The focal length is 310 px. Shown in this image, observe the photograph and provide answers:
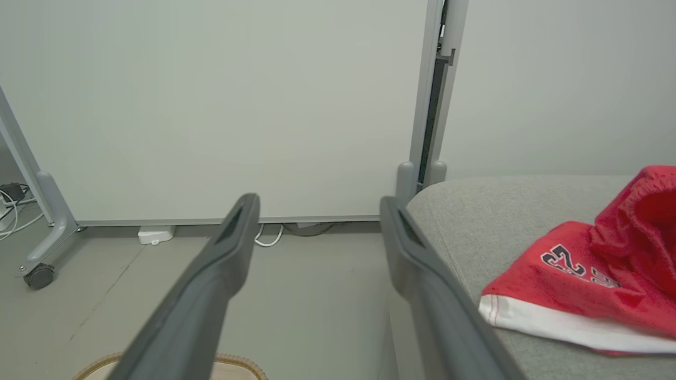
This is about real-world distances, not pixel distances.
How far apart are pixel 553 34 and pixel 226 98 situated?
2.269 feet

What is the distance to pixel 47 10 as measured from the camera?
55.2cm

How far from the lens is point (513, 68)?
65.0cm

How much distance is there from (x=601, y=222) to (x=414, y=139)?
474 millimetres

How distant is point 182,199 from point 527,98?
0.87m

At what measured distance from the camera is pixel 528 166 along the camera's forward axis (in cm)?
77.8

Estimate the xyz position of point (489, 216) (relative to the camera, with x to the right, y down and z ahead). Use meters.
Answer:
(0.185, 0.033, 0.383)

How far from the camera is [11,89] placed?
0.62m

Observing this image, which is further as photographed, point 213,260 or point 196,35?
point 196,35

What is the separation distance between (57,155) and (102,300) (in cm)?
38.3

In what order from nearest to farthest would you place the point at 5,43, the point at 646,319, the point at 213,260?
the point at 213,260 < the point at 646,319 < the point at 5,43

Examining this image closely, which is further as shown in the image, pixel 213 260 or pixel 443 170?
pixel 443 170

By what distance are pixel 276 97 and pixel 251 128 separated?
0.311ft

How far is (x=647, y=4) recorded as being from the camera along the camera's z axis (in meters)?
0.58

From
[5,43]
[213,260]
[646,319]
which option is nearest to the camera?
[213,260]

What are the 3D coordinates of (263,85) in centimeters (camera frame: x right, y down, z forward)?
(-16.3, -22.8, 65.2)

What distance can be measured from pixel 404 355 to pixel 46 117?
91.0 cm

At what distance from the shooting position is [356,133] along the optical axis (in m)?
0.72

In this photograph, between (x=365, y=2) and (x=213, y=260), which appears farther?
(x=365, y=2)

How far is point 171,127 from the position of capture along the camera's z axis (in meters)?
0.69

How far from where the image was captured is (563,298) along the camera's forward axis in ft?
0.83

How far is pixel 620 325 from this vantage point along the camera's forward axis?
234 mm

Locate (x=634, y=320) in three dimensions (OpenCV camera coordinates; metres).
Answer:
(0.218, 0.096, 0.224)
